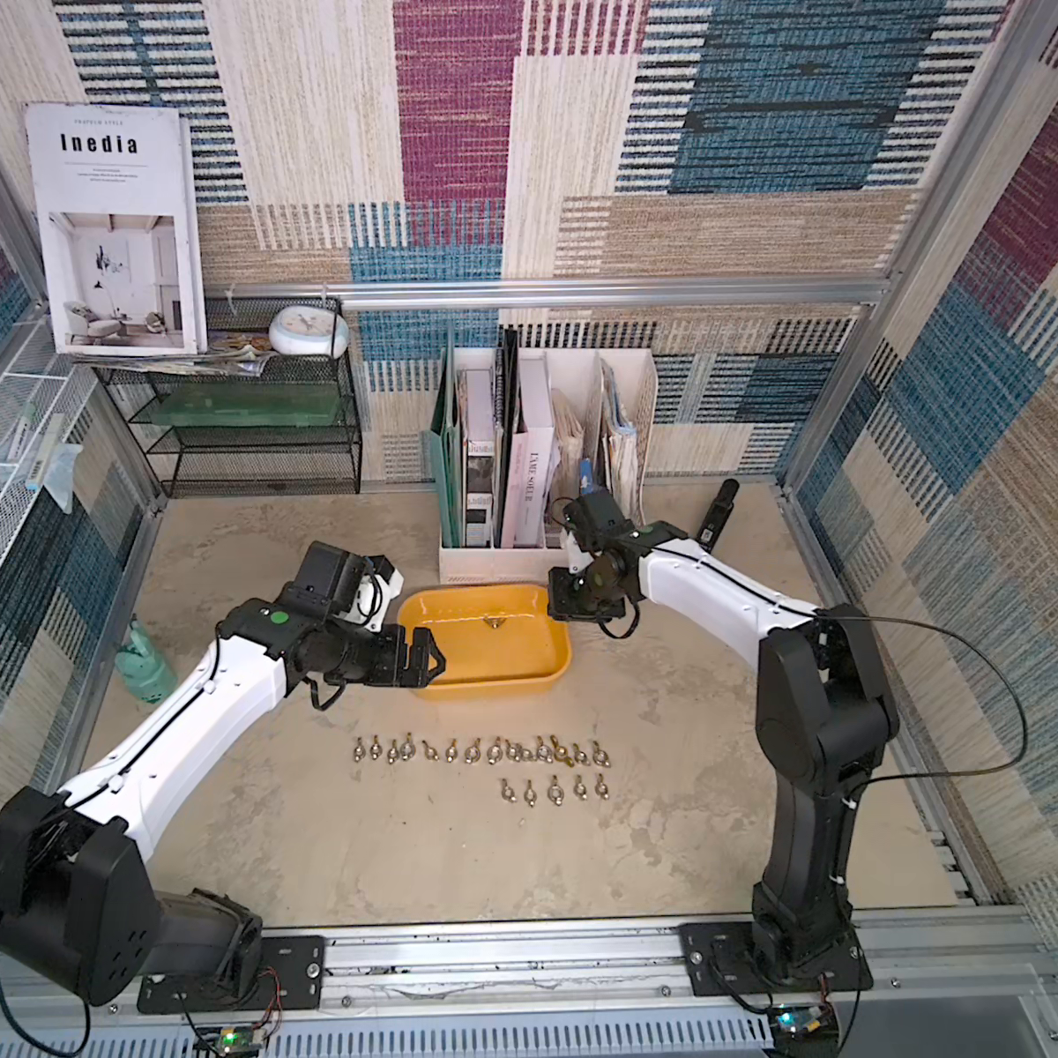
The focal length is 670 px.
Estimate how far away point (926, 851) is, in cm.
83.8
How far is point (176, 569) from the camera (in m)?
1.120
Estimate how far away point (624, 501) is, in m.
1.038
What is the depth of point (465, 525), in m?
1.067
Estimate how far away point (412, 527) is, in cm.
116.8
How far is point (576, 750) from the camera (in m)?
0.909
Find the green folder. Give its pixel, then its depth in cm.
(446, 435), 86.4 cm
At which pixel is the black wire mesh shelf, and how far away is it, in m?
(291, 425), 0.947 m
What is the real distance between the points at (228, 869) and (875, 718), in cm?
72.6
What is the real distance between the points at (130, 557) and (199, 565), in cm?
16.3
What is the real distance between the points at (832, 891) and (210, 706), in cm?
59.4
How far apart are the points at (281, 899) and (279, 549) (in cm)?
55.3
